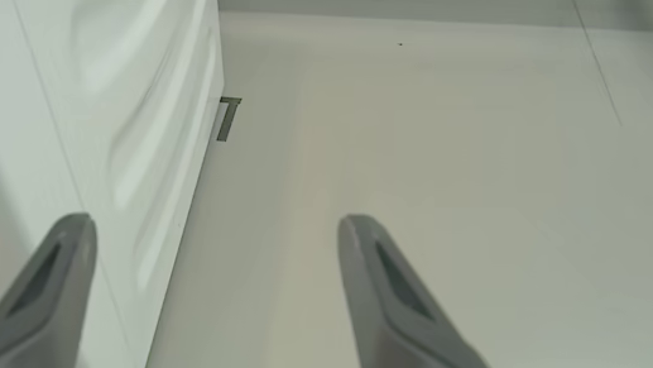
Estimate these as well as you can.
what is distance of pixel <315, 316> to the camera Around 0.591m.
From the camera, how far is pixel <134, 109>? Around 0.437m.
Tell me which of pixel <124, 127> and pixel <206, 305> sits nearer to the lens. Pixel <124, 127>.
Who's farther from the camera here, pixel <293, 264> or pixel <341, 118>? Pixel <341, 118>.
